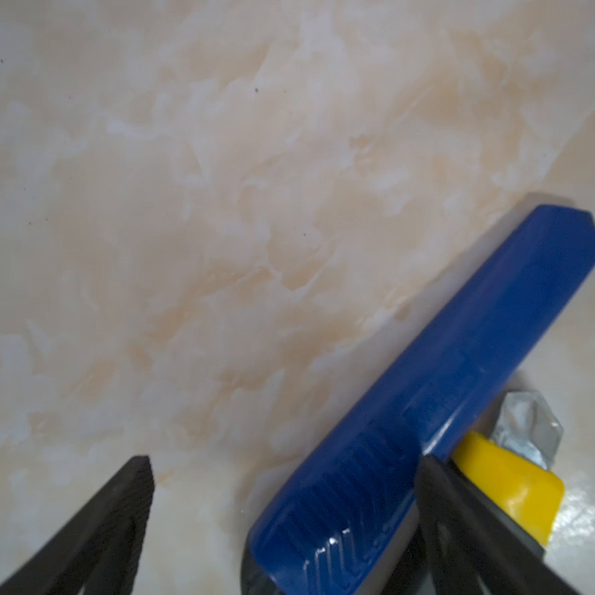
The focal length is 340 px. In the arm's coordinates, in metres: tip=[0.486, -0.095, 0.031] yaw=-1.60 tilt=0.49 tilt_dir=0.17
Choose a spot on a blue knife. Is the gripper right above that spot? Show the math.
Blue knife: at (434, 367)
Going straight down, the gripper lands at: (291, 444)
Gap right in the image ≈ 0.043 m
Gap up in the image ≈ 0.028 m
Image right, in the arm's axes = (cos(yaw), sin(yaw)) = (cos(-1.60), sin(-1.60)) = (-0.029, -1.000)
Image up, in the arm's axes = (-sin(yaw), cos(yaw)) = (1.000, -0.029)
Move = gap right * image right + gap up * image up = 0.043 * (-0.029, -1.000) + 0.028 * (1.000, -0.029) = (0.027, -0.044) m
Goal = tip + move = (0.486, -0.095) + (0.027, -0.044) = (0.513, -0.139) m
Length of the move = sqrt(0.027^2 + (-0.044)^2) = 0.052 m
Lined up (within 0.02 m)? 0.052 >= 0.02, so no
